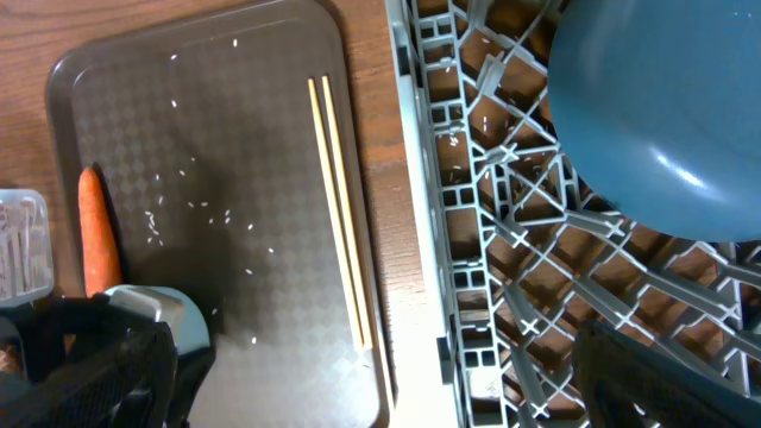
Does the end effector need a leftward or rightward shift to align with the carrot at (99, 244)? Left.
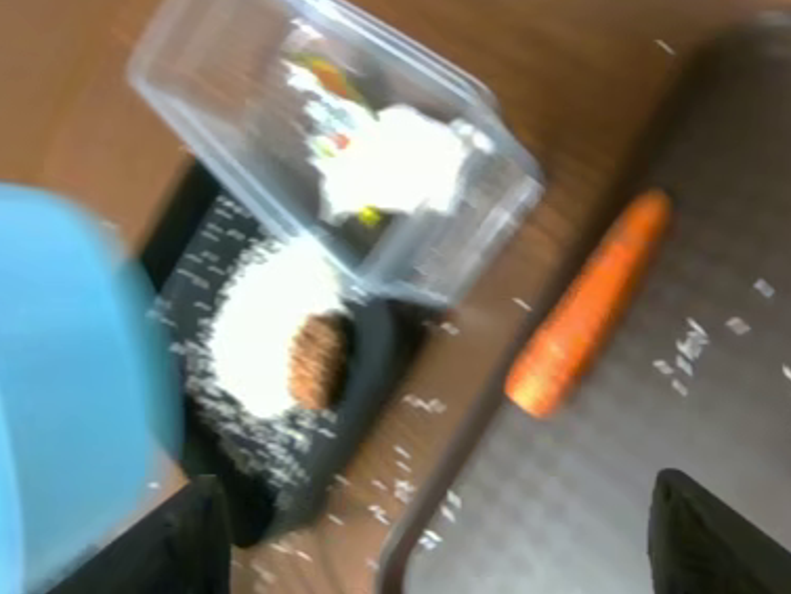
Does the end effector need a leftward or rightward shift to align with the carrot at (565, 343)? Right.
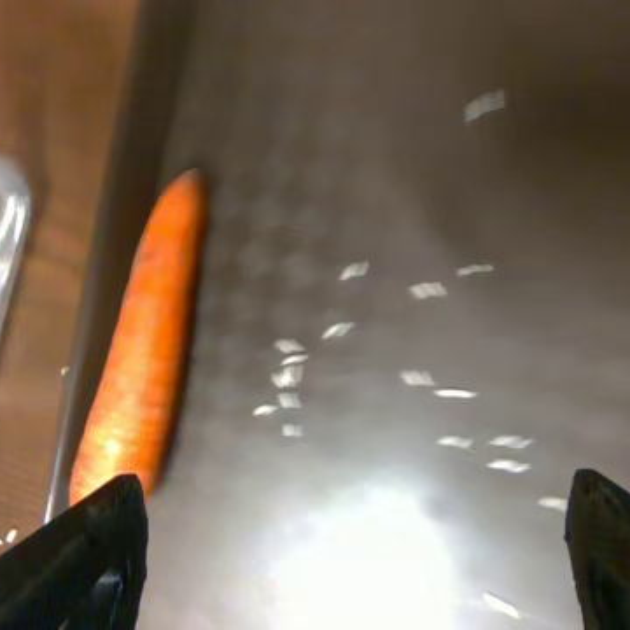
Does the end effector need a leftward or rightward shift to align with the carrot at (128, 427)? Left.
